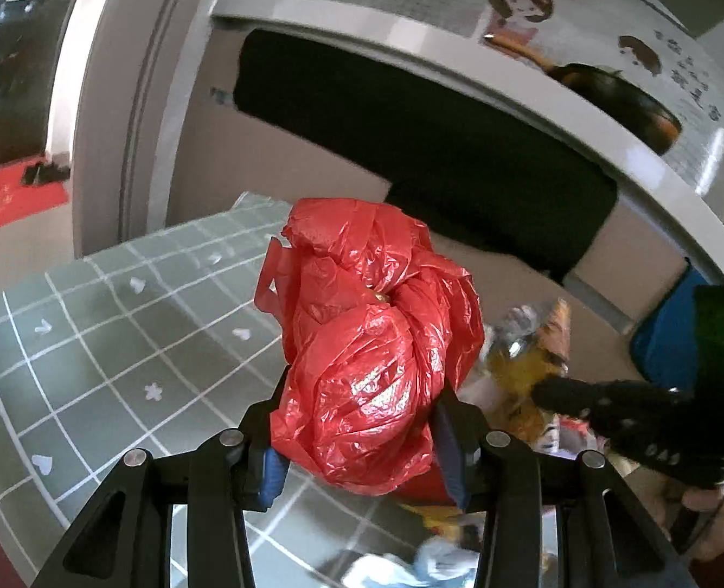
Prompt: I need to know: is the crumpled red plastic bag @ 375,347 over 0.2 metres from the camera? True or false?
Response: false

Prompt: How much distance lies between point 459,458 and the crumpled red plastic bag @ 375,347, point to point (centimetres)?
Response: 3.8 centimetres

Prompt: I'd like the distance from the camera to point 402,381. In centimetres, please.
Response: Somewhere near 9.3 centimetres.

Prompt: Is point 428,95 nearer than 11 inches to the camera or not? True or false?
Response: false

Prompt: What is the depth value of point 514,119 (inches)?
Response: That's 14.2 inches.

